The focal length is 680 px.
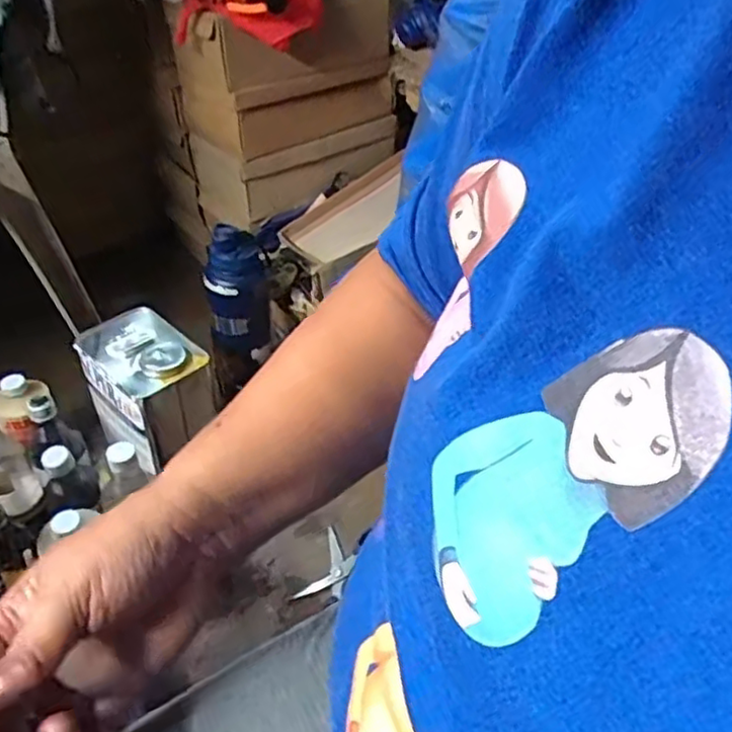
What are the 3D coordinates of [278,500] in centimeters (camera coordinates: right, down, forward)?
(-4.4, 6.8, 34.1)

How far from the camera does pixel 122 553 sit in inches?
11.64

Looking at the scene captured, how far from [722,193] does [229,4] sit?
3.065ft

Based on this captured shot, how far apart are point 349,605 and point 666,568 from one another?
158mm

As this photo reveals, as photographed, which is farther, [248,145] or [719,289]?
[248,145]

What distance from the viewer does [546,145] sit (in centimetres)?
20.4

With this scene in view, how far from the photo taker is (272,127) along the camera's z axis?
41.45 inches

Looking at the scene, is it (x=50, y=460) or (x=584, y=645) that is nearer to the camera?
(x=584, y=645)

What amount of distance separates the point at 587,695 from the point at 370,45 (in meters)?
1.127

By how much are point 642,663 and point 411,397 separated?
0.368 feet

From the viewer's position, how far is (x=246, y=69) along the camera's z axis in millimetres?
988

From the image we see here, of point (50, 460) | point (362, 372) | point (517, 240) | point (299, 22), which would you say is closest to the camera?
point (517, 240)

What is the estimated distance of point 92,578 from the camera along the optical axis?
28.5 cm

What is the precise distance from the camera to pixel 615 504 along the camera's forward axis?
0.525 feet

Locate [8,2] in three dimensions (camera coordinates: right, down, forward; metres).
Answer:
(-0.426, -0.434, 0.802)

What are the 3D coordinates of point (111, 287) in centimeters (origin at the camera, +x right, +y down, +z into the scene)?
(-50.9, -15.8, 135.3)

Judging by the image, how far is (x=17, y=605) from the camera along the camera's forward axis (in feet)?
0.985

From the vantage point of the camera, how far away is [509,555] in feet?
0.554

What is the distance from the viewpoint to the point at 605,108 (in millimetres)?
187

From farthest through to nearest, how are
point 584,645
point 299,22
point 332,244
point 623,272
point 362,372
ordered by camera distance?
point 332,244 > point 299,22 > point 362,372 > point 623,272 > point 584,645

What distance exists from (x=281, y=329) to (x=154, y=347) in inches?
13.46

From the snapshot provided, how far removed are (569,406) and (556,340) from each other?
0.018 m

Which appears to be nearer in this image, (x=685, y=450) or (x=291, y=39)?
(x=685, y=450)
